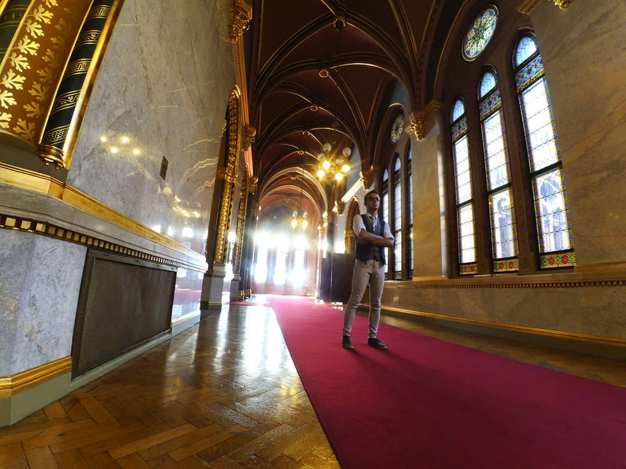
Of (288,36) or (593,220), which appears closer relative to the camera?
(593,220)

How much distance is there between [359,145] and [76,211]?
37.4ft

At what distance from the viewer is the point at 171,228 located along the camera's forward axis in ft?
9.00

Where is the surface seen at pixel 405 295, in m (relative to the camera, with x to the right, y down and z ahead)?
(2.48, 1.64, 7.19)

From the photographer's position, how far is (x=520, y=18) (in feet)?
16.3

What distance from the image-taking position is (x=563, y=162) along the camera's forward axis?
371 centimetres

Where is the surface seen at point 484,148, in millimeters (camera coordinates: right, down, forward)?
(3691, -1848, 5758)

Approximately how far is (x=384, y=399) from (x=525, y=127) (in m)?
5.60

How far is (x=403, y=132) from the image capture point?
912 centimetres

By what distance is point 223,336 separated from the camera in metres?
3.19

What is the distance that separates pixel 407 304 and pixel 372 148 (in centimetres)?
677

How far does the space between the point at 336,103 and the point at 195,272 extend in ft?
34.0

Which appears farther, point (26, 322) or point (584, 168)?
point (584, 168)

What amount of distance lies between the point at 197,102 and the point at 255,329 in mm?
3009

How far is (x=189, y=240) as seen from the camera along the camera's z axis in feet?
11.5

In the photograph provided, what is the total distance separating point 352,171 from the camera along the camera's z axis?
1377 centimetres

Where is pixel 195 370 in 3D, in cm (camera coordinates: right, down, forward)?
(-80, 93, 182)

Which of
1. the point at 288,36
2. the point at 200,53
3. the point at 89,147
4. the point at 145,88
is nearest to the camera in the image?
the point at 89,147

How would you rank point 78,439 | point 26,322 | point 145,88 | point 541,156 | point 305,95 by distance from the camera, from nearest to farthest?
point 78,439 → point 26,322 → point 145,88 → point 541,156 → point 305,95

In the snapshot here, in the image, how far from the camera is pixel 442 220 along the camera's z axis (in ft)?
20.7

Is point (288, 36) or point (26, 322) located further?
point (288, 36)

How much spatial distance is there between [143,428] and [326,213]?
16442mm

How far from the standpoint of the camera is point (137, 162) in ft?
6.27
